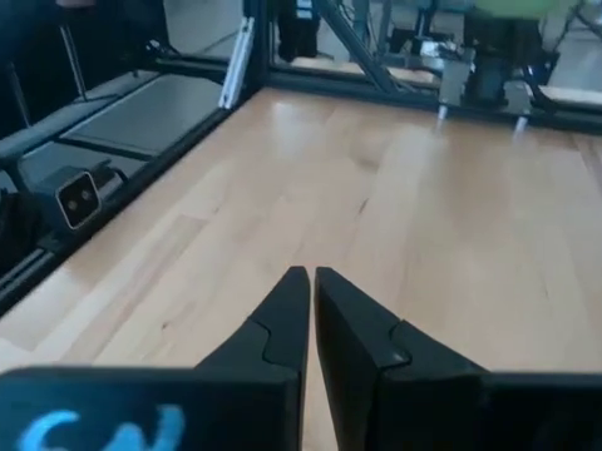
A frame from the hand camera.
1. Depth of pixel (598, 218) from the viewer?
46.3 cm.
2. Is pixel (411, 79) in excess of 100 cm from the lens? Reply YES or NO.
NO.
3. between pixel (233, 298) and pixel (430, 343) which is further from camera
Pixel (233, 298).
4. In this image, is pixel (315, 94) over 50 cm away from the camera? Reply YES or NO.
YES.
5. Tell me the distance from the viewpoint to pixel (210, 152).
55.0 cm.
